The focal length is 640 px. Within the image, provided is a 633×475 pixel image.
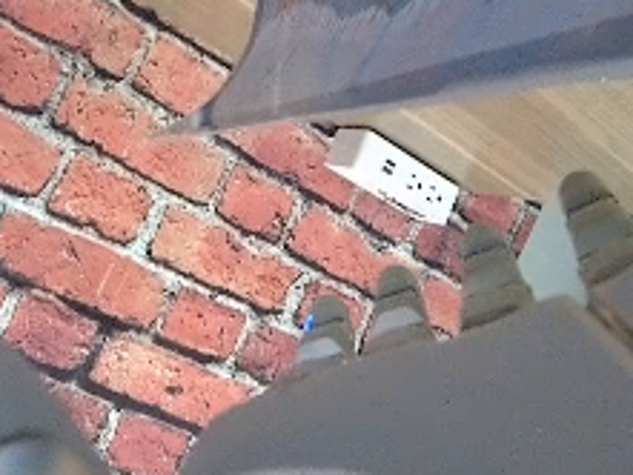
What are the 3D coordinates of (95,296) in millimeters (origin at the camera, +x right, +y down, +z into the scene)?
(-228, 54, 648)

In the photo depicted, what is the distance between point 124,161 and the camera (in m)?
0.64

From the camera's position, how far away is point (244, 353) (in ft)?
2.41

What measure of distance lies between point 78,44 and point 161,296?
0.829ft

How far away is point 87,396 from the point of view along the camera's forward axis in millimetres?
659

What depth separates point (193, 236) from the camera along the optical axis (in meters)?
0.69

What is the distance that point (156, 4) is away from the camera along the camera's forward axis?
23.79 inches

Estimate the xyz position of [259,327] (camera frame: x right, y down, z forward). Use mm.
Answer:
(-68, 94, 739)

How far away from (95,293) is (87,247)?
0.04 m

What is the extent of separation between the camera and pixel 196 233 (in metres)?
0.69

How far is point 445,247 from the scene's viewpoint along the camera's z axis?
2.790 ft

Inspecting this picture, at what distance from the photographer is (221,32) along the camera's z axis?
1.945 ft

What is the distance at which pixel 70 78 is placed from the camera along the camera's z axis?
60.6 centimetres

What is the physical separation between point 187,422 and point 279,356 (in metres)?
0.12

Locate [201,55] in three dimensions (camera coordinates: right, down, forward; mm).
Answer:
(-124, -179, 664)
